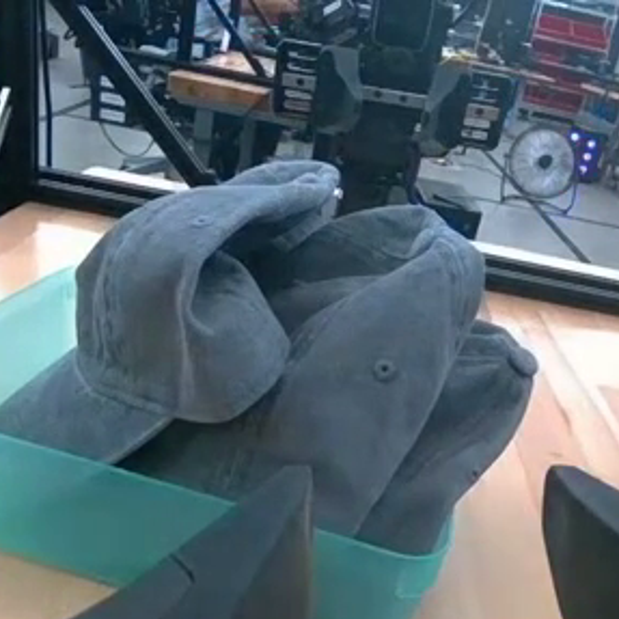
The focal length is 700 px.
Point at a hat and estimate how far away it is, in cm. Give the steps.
Location: (182, 352)
Edge pixels: (89, 255), (281, 370)
Size in the image = √((281 − 89)² + (370 − 255)²) = 224 px
Actual size ≈ 8.7 cm
Depth = focal length × actual size ÷ size in the image = 700 × 8.7 ÷ 224 = 27.2 cm
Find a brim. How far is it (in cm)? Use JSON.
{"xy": [57, 413], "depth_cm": 30.0}
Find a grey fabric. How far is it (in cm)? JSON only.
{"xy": [484, 400], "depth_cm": 30.7}
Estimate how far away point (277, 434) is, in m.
0.275
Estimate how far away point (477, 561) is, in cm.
38.4
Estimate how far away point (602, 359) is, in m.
0.714
